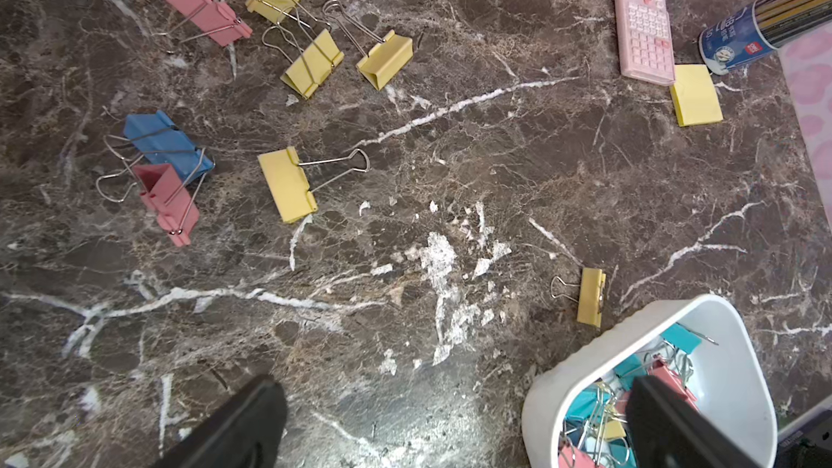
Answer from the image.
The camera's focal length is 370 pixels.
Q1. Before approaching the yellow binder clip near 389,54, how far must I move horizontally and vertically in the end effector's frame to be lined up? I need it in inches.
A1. 2.3 inches to the left, 1.5 inches up

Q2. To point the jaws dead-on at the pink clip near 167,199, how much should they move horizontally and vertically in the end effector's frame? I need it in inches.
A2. 7.0 inches to the left, 0.9 inches down

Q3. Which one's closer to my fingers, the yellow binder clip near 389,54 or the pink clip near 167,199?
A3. the pink clip

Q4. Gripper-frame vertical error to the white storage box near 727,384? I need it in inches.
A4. 10.0 inches down

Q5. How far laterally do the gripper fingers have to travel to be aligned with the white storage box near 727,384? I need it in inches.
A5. 11.1 inches to the right

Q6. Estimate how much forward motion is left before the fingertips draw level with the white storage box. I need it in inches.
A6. 7.5 inches

